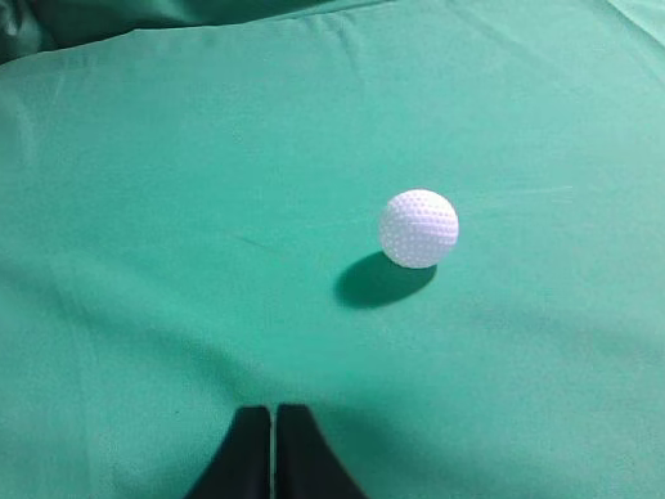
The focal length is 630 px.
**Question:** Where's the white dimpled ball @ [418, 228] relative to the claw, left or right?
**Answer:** right

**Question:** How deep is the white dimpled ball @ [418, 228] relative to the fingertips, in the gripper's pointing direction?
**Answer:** 20.2 cm

